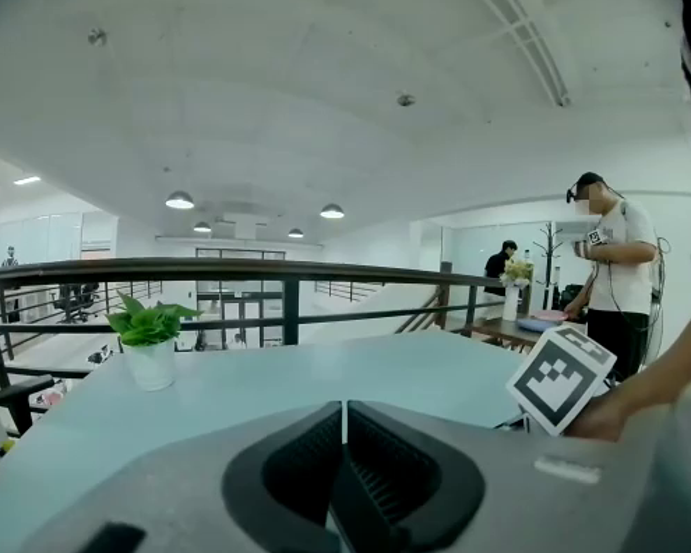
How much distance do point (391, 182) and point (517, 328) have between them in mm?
3946

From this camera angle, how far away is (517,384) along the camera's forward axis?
13.8 cm

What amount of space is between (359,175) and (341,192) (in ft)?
2.805

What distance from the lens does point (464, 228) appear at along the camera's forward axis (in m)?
4.895

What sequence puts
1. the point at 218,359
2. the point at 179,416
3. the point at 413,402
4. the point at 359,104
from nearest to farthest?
the point at 179,416
the point at 413,402
the point at 218,359
the point at 359,104

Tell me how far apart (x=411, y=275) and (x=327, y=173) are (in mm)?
4464

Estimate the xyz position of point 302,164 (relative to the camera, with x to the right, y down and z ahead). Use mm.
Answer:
(-930, -2484, 4366)

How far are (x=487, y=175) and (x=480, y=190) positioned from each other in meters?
0.254

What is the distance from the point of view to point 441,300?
3.441m

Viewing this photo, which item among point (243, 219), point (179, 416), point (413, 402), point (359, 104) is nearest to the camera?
point (179, 416)

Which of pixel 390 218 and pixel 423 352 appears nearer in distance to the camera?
pixel 423 352

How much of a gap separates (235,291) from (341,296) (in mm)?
3522

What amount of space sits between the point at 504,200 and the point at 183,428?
3.571m

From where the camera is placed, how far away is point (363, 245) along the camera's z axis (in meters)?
5.580

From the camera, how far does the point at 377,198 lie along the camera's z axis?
4.617 meters

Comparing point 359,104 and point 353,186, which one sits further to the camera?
point 353,186

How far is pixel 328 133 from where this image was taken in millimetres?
3472

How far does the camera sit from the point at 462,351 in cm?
62.7

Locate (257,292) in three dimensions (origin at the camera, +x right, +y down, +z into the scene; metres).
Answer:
(-2.965, 0.507, 6.775)

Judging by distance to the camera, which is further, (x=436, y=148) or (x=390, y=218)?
(x=390, y=218)

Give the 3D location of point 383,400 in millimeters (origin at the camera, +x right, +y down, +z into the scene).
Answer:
(73, 232, 354)

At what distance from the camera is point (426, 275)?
1.167m

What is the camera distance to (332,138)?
3.626 meters
